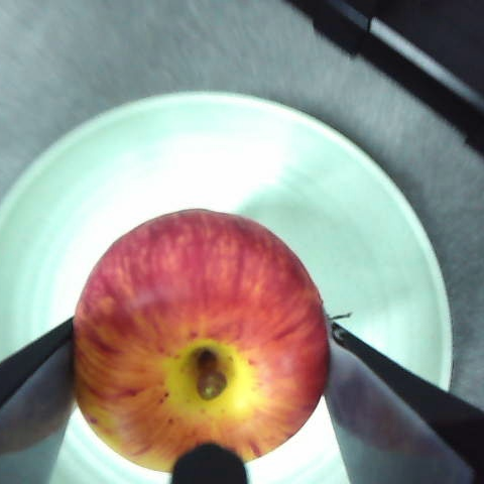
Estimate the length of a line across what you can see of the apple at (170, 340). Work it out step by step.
Real size ≈ 6.1 cm
Opposite edges: (75, 353), (324, 321)
Apparent size = √((324 - 75)² + (353 - 321)²) = 251 px
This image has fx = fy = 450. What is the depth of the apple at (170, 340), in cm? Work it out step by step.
Depth = focal length × real size / apparent size = 450 × 6.1 / 251 = 10.9 cm
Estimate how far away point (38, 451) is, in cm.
10.0
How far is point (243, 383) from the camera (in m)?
0.108
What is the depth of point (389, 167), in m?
0.200
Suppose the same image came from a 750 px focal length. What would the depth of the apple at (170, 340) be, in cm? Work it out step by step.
Depth = focal length × real size / apparent size = 750 × 6.1 / 251 = 18.2 cm
